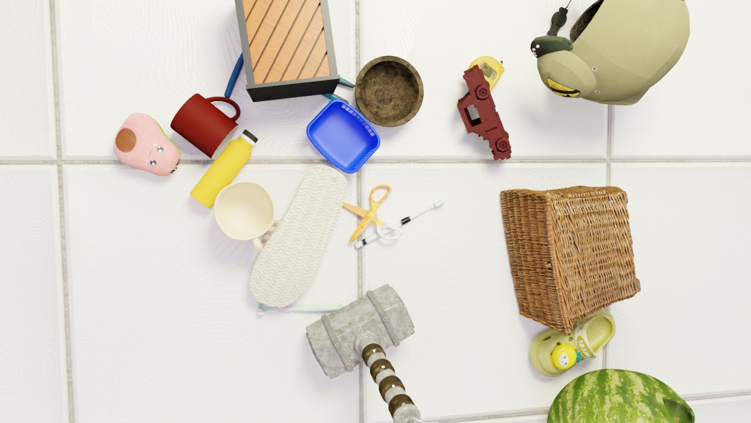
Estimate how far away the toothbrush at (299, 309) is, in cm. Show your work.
Edge pixels: (256, 308), (339, 308)
Physical span across the line of sight ~ 14.9 cm
Span in the image = 339 - 256 = 83 px
Focal length ~ 540 px
Depth = focal length * physical span / span in the image = 540 * 14.9 / 83 = 96.9 cm
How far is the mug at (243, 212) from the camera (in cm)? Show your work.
Edge pixels: (216, 197), (272, 225)
Physical span across the line of sight ~ 10.5 cm
Span in the image = sqrt((272 - 216)**2 + (225 - 197)**2) = 63 px
Depth = focal length * physical span / span in the image = 540 * 10.5 / 63 = 90.0 cm
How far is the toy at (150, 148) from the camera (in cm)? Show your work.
Edge pixels: (116, 134), (180, 158)
Physical span across the line of sight ~ 11.3 cm
Span in the image = sqrt((180 - 116)**2 + (158 - 134)**2) = 68 px
Depth = focal length * physical span / span in the image = 540 * 11.3 / 68 = 89.7 cm
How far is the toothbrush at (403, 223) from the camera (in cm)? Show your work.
Edge pixels: (354, 248), (444, 201)
Physical span across the line of sight ~ 18.5 cm
Span in the image = sqrt((444 - 354)**2 + (248 - 201)**2) = 102 px
Depth = focal length * physical span / span in the image = 540 * 18.5 / 102 = 97.9 cm
